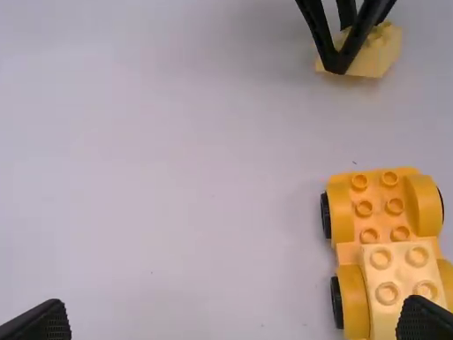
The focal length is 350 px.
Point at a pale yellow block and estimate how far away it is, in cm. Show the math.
Pixel: (398, 268)
Edges: (368, 299), (443, 289)
Span in pixels = √((443 − 368)² + (299 − 289)²) = 76 px
Physical span ≈ 3.3 cm
Distance from the camera = focal length × physical span ÷ span in pixels = 350 × 3.3 ÷ 76 = 15.2 cm
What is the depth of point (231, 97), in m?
0.265
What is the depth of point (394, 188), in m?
0.190
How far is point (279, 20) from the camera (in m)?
0.288
